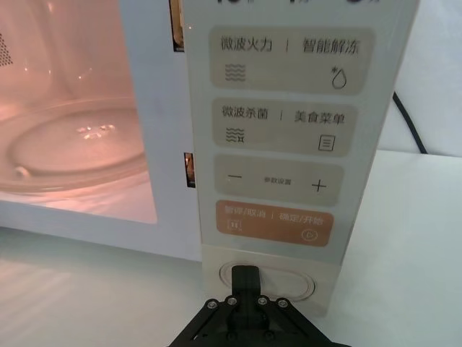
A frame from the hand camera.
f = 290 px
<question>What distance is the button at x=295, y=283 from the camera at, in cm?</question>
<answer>Close to 17 centimeters.</answer>
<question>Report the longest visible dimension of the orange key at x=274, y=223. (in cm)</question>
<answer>6 centimeters end to end.</answer>
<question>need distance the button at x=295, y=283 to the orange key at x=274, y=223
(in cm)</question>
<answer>~5 centimeters</answer>
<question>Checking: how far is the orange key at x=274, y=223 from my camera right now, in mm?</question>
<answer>Roughly 146 millimeters from the viewpoint.</answer>
